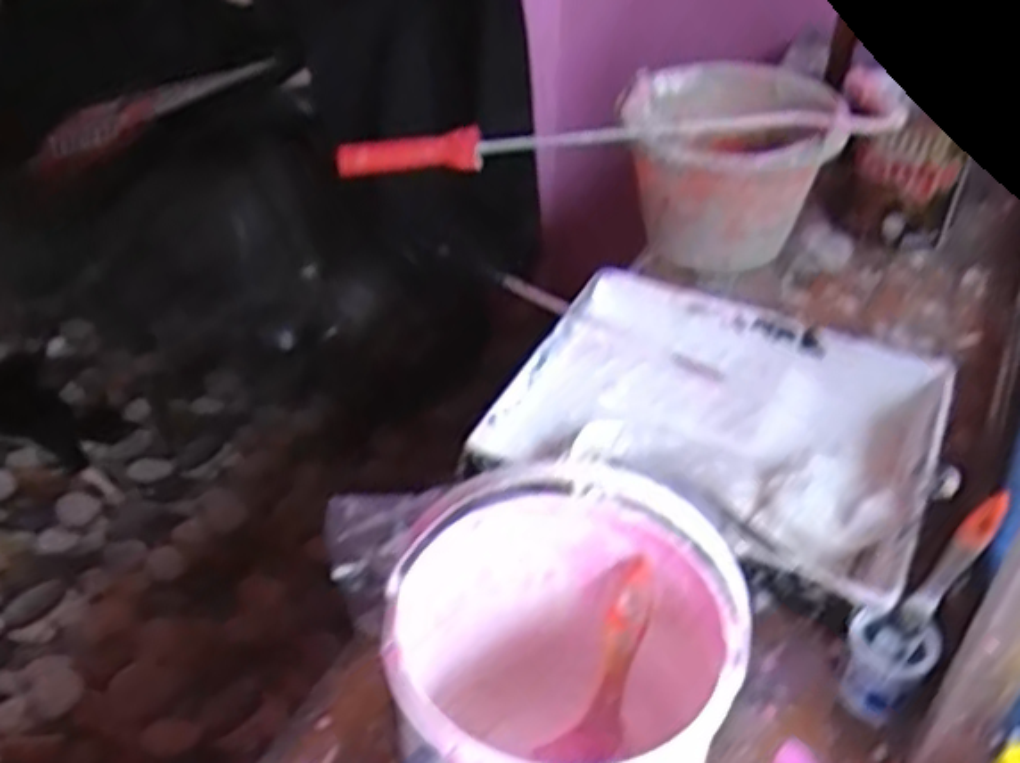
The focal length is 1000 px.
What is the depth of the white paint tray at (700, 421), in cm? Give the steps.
Endpoints: (478, 421), (916, 548)
Actual span ≈ 40.0 cm
Apparent span = √((916 − 478)² + (548 − 421)²) = 456 px
Distance from the camera = focal length × actual span ÷ apparent span = 1000 × 40.0 ÷ 456 = 87.7 cm
